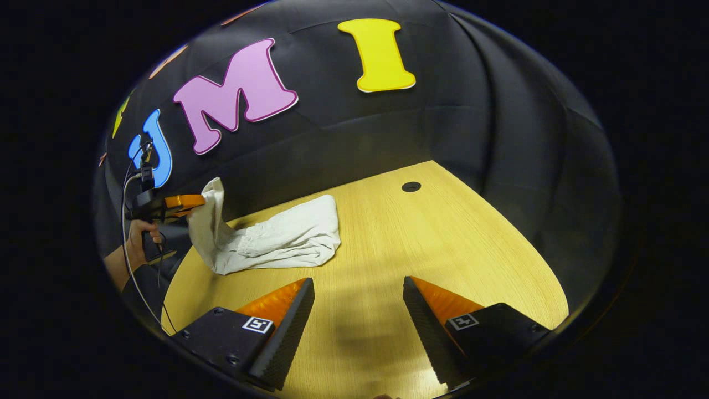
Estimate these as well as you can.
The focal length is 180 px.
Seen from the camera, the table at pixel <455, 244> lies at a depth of 256 mm.
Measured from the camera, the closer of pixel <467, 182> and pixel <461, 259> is pixel <461, 259>.
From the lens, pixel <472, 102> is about 387 mm away.
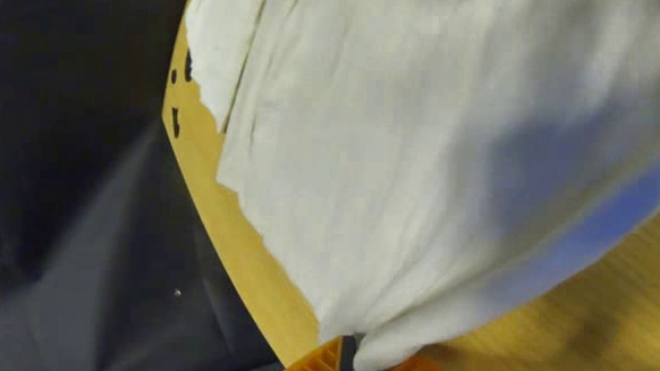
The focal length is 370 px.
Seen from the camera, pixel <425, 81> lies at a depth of 134 mm.
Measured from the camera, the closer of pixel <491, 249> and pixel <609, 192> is pixel <609, 192>.
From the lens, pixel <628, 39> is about 71 mm away.
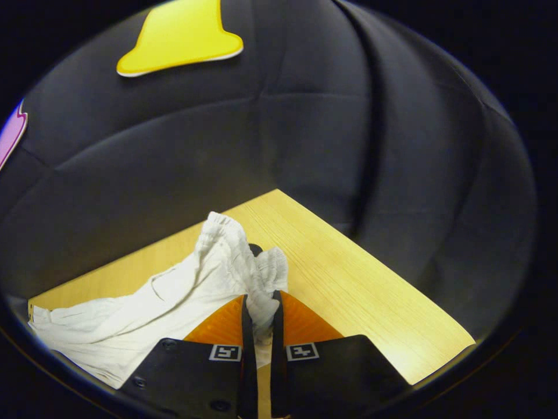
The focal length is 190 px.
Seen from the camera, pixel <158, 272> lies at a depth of 215 mm.
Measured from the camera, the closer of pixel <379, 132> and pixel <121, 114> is pixel <121, 114>.
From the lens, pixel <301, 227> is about 251 mm away.
